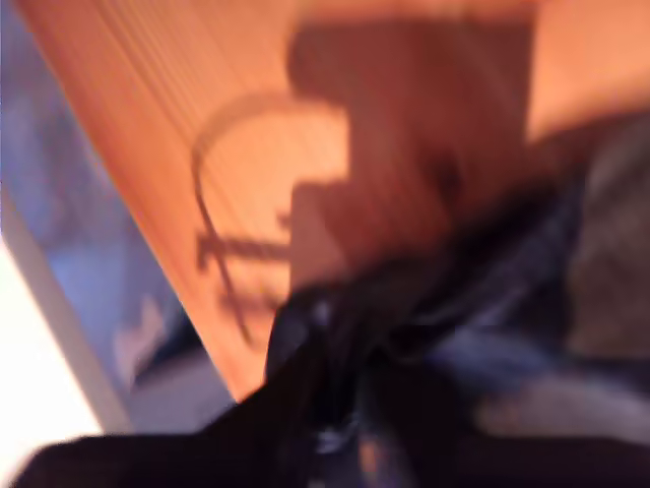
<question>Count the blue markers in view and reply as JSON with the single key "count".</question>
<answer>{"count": 0}</answer>
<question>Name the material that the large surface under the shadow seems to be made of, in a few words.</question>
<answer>Orange-brown wood</answer>
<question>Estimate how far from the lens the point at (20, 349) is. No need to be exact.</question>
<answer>26 cm</answer>
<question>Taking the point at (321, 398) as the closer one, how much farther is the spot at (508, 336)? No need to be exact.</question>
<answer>7 cm</answer>
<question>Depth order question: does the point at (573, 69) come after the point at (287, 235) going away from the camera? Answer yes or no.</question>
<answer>no</answer>
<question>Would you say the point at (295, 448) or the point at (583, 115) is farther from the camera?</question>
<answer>the point at (583, 115)</answer>
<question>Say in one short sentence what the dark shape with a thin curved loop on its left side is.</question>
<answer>It is a shadow, apparently cast by the gripper or camera.</answer>
